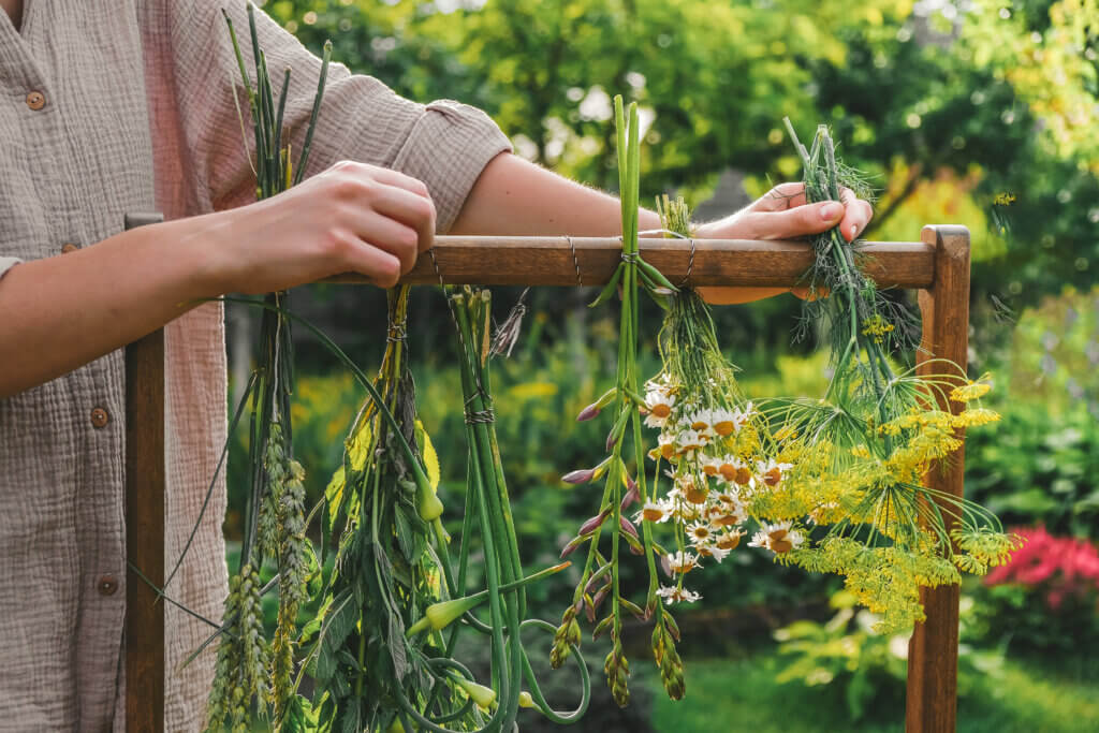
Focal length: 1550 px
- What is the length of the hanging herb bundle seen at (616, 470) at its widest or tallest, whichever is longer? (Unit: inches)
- That's around 16.9 inches.
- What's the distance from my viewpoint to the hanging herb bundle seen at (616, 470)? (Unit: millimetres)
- It's roughly 1116 millimetres from the lens.
